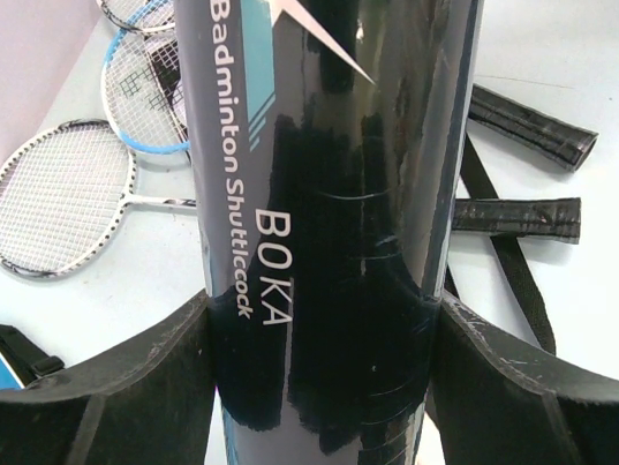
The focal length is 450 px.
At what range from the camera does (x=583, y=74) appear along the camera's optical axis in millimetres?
347

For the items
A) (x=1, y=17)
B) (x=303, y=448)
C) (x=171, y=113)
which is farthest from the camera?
(x=1, y=17)

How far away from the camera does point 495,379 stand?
3.18 inches

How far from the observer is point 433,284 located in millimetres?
110

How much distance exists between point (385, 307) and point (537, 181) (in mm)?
285

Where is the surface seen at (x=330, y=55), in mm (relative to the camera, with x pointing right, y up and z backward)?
(4, 32, -81)

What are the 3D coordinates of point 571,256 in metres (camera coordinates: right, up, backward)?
(0.185, -0.017, -0.306)

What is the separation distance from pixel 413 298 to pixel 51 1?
26.78 inches

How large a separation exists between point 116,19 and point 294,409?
604 millimetres

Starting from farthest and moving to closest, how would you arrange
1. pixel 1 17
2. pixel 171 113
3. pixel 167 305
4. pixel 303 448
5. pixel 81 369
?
1. pixel 1 17
2. pixel 171 113
3. pixel 167 305
4. pixel 303 448
5. pixel 81 369

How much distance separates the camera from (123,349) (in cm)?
9.5

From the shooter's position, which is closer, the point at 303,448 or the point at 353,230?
the point at 353,230

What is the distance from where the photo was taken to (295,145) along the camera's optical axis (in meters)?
0.088

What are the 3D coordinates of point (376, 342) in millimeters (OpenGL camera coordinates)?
(16, -25, -103)

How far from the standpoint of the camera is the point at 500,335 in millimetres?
98

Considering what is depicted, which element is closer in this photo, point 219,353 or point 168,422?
point 168,422

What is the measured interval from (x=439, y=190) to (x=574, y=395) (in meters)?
0.051

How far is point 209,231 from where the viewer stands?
10.8 centimetres

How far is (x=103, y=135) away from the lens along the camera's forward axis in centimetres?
53.8

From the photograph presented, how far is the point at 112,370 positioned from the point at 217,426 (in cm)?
31.3

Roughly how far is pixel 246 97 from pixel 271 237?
29 mm

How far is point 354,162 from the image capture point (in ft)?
0.289

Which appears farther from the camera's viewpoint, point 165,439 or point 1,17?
point 1,17
